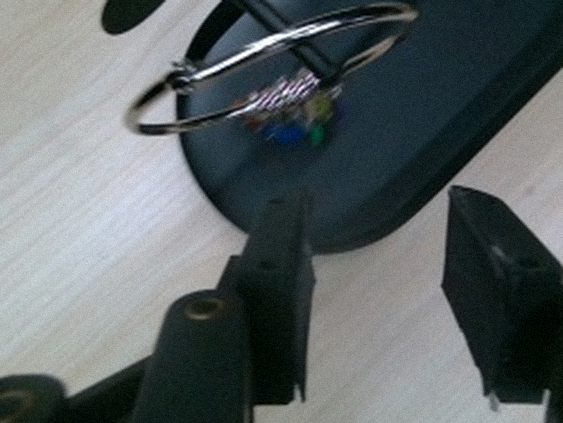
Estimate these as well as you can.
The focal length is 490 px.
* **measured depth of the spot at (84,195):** 28.2 cm
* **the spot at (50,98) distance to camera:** 27.7 cm
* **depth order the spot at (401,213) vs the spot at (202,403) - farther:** The spot at (401,213)
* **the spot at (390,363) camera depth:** 30.0 cm
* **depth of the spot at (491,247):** 7.8 cm
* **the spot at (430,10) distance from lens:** 28.5 cm
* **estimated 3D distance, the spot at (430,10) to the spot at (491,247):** 25.0 cm
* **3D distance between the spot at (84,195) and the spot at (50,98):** 5.5 cm
